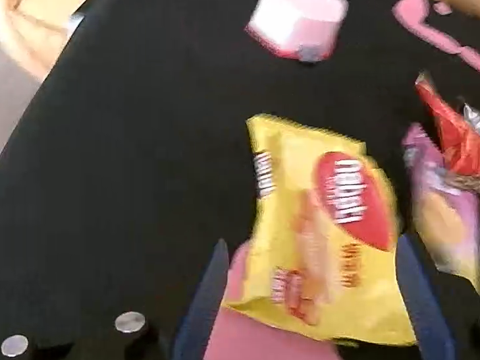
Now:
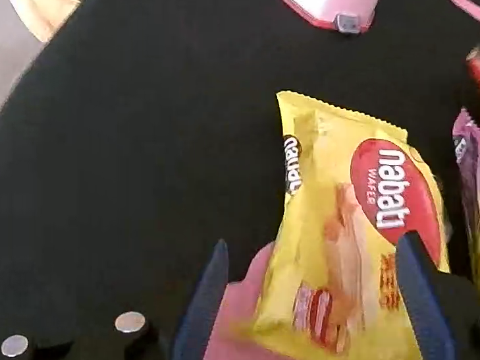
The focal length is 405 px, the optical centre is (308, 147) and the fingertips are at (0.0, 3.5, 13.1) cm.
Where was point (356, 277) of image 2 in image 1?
[321, 261]
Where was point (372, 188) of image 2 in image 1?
[331, 192]
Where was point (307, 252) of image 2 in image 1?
[279, 243]
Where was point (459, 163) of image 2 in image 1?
[409, 168]
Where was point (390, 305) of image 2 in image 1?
[353, 284]
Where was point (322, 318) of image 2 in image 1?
[296, 294]
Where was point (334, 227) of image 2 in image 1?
[301, 223]
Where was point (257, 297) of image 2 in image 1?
[241, 280]
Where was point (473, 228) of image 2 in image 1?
[423, 223]
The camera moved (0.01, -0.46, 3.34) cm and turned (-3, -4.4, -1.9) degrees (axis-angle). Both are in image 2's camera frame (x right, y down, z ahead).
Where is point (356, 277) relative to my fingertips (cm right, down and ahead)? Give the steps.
Match in image 1: (321, 261)
Lens distortion: small
Without the rotation = (321, 261) rotated by (3, 4.4, 1.9) degrees = (348, 240)
Disparity in y = 240 - 277 = -37 px
Pixels from centre = 240 - 147 = 93 px
Depth = (focal length × move down - pixels from centre × move ahead) / disparity = (405 × (-0.46) - 93 × 3.34) / (-37) = (-186.3 - 310.62) / (-37) = -496.92 / (-37) = 13.4 cm
Right of the camera ≈ 1.7 cm
Down from the camera ≈ 4.5 cm
From the fingertips = (right, down, depth) - fingertips = (1.7, 4.5, 13.4) - (0.0, 3.5, 13.1) = (1.7, 1.0, 0.3) cm
Would closing now pinch that exact spot? maybe
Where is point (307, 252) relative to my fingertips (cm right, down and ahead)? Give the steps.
Match in image 1: (279, 243)
Lens distortion: small
Without the rotation = (279, 243) rotated by (3, 4.4, 1.9) degrees = (308, 220)
Disparity in y = 220 - 252 = -32 px
Pixels from centre = 220 - 147 = 73 px
Depth = (focal length × move down - pixels from centre × move ahead) / disparity = (405 × (-0.46) - 73 × 3.34) / (-32) = (-186.3 - 243.82) / (-32) = -430.12 / (-32) = 13.4 cm
Right of the camera = (x - centre x) × depth / focal length = (307 - 308) × 13.4 / 405 = 0.0 cm
Down from the camera = (y - centre y) × depth / focal length = (252 - 147) × 13.4 / 405 = 3.5 cm
From the fingertips = (right, down, depth) - fingertips = (0.0, 3.5, 13.4) - (0.0, 3.5, 13.1) = (0.0, 0.0, 0.3) cm
Would closing now pinch that exact spot? yes
